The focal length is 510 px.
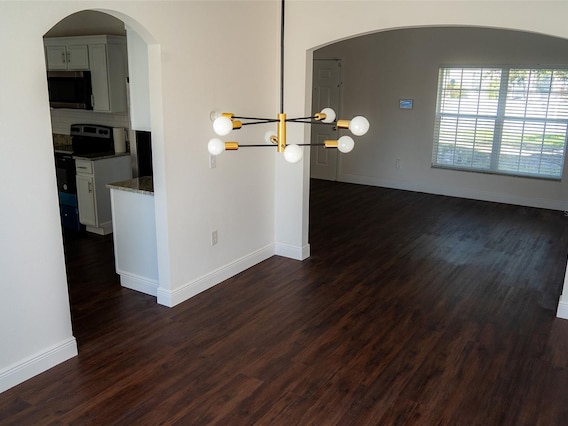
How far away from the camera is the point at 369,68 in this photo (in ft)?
27.0

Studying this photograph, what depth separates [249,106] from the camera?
14.7 feet

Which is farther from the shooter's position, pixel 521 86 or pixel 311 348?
pixel 521 86

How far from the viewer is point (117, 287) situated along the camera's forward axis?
4387mm

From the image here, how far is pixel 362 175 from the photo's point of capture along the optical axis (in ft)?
28.6

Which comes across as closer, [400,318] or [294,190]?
[400,318]

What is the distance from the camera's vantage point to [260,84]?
15.1 ft

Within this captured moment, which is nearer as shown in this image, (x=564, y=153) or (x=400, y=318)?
(x=400, y=318)

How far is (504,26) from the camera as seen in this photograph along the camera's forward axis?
377 centimetres

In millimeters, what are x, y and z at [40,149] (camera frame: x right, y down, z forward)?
(-1360, -355, 2859)

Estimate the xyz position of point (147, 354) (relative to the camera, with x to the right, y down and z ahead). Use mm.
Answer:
(-890, 923, 3343)

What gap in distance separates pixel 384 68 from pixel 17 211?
6506 millimetres

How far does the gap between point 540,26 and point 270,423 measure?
126 inches

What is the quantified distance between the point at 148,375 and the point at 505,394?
2.11 meters

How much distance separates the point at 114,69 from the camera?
5.69 metres

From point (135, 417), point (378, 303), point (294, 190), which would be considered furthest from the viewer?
point (294, 190)

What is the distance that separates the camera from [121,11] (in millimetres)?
3209

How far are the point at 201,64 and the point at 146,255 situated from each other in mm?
1593

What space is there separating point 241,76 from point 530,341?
119 inches

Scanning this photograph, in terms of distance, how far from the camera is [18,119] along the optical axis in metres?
2.72

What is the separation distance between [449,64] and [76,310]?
240 inches

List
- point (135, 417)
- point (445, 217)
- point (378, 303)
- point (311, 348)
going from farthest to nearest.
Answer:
point (445, 217), point (378, 303), point (311, 348), point (135, 417)

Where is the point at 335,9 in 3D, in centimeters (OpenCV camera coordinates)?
(44, -175, 441)
